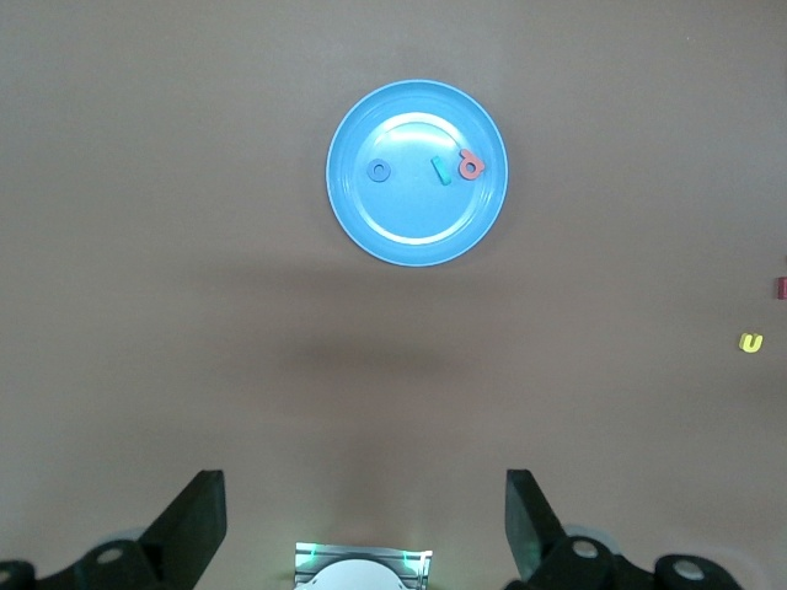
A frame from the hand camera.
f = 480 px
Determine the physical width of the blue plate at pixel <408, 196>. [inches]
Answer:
7.8
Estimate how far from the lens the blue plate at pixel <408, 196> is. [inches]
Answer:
21.2
